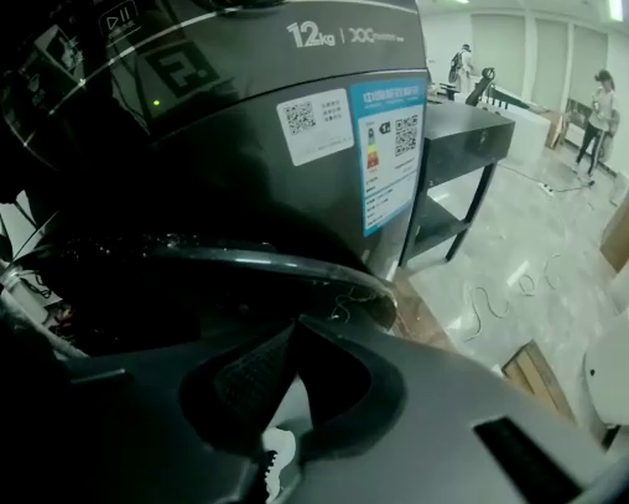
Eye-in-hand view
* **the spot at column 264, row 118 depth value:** 2.8in
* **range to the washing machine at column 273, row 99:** 2.6in
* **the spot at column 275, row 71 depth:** 2.3in
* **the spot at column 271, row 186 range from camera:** 3.7in
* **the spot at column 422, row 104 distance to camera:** 3.9in
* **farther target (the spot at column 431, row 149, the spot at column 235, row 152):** the spot at column 431, row 149
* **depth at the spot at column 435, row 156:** 15.2in
